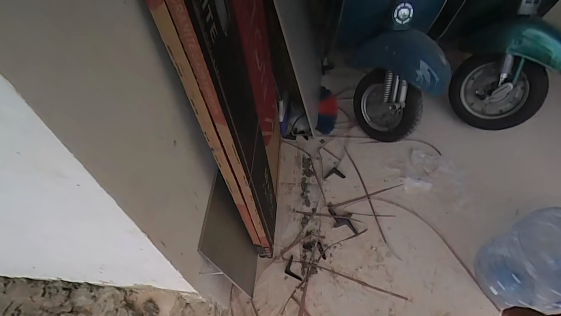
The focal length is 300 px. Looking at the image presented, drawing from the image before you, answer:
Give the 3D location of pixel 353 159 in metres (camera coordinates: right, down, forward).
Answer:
(0.383, 0.005, 1.554)

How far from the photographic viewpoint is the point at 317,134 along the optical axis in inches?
65.46

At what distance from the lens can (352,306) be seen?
111.0 centimetres

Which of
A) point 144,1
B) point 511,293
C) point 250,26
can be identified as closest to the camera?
point 144,1

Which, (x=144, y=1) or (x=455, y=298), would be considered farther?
(x=455, y=298)

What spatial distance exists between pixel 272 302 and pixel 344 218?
0.467 m

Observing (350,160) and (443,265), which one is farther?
(350,160)

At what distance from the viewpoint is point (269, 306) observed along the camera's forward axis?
1111mm

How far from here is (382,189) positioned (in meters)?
1.417

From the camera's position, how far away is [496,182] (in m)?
1.738

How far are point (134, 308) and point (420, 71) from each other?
4.733ft

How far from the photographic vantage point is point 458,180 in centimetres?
145.5

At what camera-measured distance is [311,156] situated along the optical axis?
1569mm

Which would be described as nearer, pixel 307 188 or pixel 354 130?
pixel 307 188

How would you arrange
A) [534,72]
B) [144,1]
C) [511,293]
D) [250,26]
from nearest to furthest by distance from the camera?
[144,1] < [250,26] < [511,293] < [534,72]

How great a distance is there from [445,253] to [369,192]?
15.45 inches

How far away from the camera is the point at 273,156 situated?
1510 mm

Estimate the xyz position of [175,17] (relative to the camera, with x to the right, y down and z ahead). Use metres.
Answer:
(-0.148, -0.198, 0.417)

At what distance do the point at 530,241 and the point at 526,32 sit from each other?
39.55 inches

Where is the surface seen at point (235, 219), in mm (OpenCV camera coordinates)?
(-157, 212, 1025)

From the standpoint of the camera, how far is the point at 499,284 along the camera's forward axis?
112.3cm

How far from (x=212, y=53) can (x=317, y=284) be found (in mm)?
969

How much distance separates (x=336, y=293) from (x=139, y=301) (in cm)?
71.5
